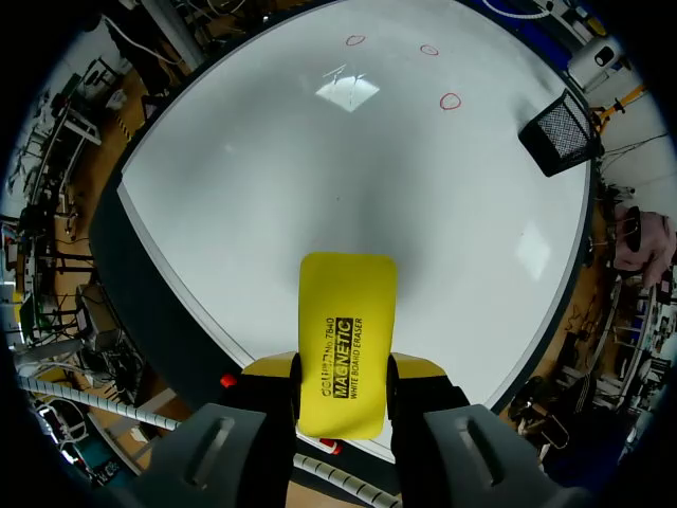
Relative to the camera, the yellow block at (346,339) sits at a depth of 96 mm.
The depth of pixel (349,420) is 90 mm.
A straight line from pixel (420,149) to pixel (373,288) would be 159 mm long.
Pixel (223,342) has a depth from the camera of 180 mm.
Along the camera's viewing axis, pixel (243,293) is 182 mm out.
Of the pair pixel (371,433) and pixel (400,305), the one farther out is pixel (400,305).
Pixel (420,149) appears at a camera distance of 188 mm.
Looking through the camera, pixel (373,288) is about 102 mm away.
